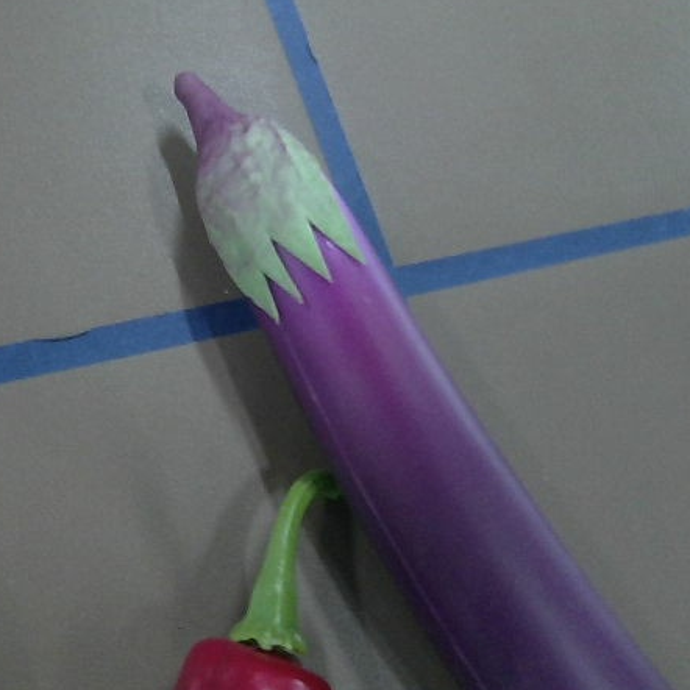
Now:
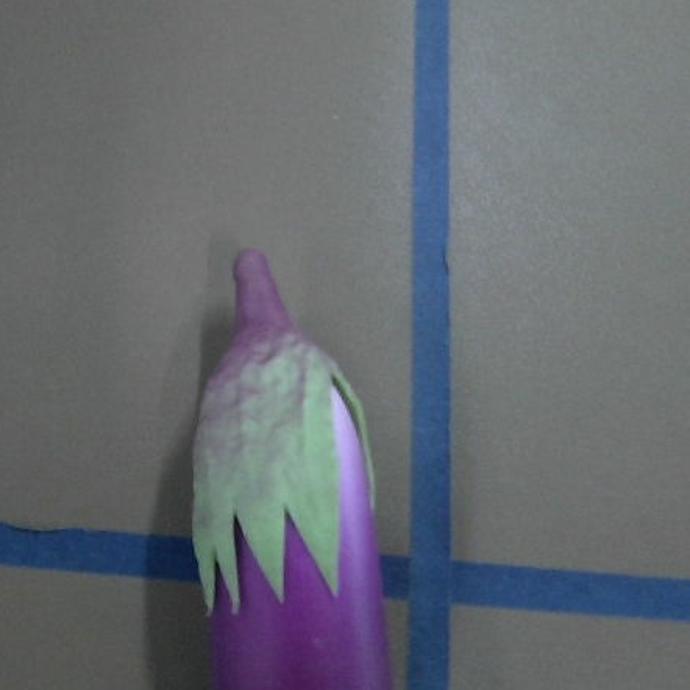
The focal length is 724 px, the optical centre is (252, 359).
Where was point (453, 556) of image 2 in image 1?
[396, 264]
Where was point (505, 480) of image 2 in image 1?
[412, 203]
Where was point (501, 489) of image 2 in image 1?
[413, 210]
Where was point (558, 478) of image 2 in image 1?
[446, 193]
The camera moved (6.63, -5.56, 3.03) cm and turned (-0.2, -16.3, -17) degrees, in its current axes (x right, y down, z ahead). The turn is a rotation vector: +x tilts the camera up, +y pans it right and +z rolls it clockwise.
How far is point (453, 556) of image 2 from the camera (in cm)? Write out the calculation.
Same point in image 1: (396, 264)
Lens distortion: small
With the camera's turn undone = (396, 264) rotated by (0.2, 16.3, 17) degrees = (652, 335)
Disparity in y = 335 - 556 = -221 px
Pixels from centre = 335 - 359 = -24 px
Depth = (focal length * move down - pixels from centre * move ahead) / disparity = (724 * (-5.56) - (-24) * 3.03) / (-221) = (-4025.44 - (-72.72)) / (-221) = -3952.72 / (-221) = 17.9 cm
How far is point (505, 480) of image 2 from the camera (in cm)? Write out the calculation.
Same point in image 1: (412, 203)
Lens distortion: small
With the camera's turn undone = (412, 203) rotated by (0.2, 16.3, 17) degrees = (693, 274)
Disparity in y = 274 - 480 = -206 px
Pixels from centre = 274 - 359 = -85 px
Depth = (focal length * move down - pixels from centre * move ahead) / disparity = (724 * (-5.56) - (-85) * 3.03) / (-206) = (-4025.44 - (-257.55)) / (-206) = -3767.89 / (-206) = 18.3 cm
